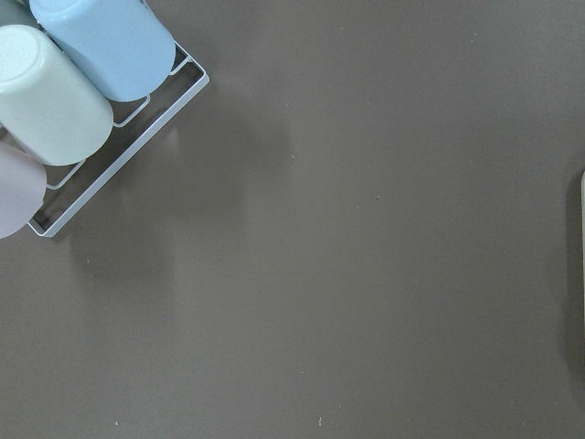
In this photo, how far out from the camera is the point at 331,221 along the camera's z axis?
397mm

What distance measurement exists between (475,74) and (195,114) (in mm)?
273

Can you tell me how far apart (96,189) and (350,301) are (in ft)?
0.881

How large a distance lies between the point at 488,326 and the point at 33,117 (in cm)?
39.5

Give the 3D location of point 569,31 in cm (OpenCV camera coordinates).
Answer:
(26.2, -18.0, 39.9)

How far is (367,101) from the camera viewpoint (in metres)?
0.409

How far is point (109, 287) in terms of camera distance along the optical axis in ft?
1.340

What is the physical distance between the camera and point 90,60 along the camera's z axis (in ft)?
0.989

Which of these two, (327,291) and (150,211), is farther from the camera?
(150,211)

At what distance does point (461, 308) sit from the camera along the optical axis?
1.233 feet

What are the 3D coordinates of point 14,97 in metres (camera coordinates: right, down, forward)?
(-0.183, -0.082, 0.278)

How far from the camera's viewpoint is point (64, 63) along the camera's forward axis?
293 millimetres

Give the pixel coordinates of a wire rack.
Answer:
[126,155]

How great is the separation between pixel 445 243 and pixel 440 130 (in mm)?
106

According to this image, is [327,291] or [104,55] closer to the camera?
[104,55]

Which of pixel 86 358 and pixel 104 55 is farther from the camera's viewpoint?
pixel 86 358

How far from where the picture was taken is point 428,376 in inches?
14.61

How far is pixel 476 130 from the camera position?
1.297ft
